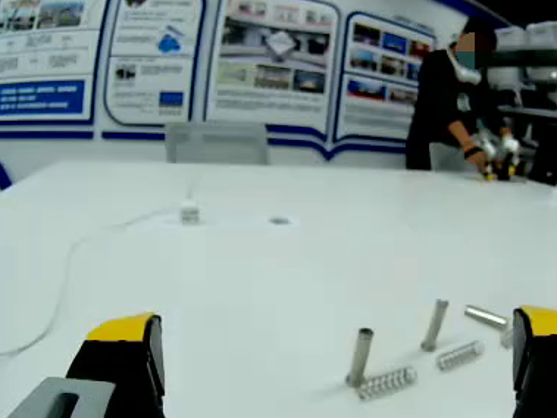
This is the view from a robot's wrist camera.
Query: farther from camera: the person @ x=454, y=105 than the surface at x=423, y=196? (yes/no)
Result: Yes
Query: Calculate the distance from the surface at x=177, y=215 to the surface at x=168, y=15. Use millimeters.
Result: 1891
Query: Tell me how far into the scene the surface at x=177, y=215 sits, measured from the camera. Use millimeters.
Result: 583
Query: What's the camera's distance to the surface at x=162, y=143? Use millimeters.
Result: 2096
Query: How far is the surface at x=285, y=365 from me, looking through this camera? Use millimeters.
Result: 251
